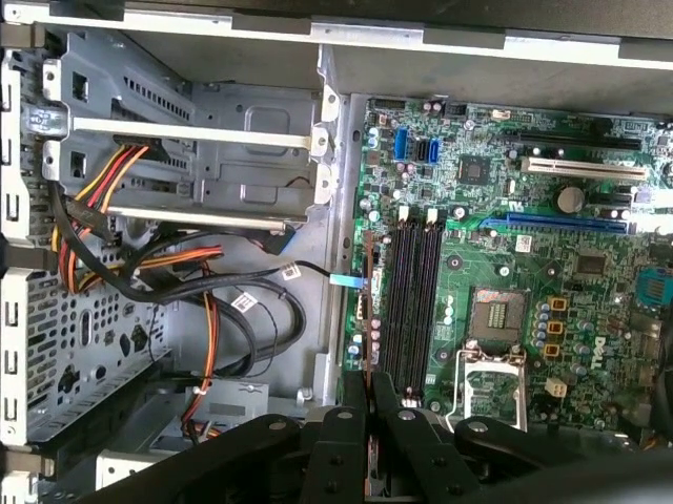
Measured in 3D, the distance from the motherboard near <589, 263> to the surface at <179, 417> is 330 mm.
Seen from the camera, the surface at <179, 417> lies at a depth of 302 mm.
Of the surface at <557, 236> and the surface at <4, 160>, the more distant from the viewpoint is the surface at <557, 236>.
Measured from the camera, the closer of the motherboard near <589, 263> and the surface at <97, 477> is the surface at <97, 477>.
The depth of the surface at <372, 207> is 321 mm.
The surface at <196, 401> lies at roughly 293 mm from the camera.
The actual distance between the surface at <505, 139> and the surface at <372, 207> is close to 111 mm.
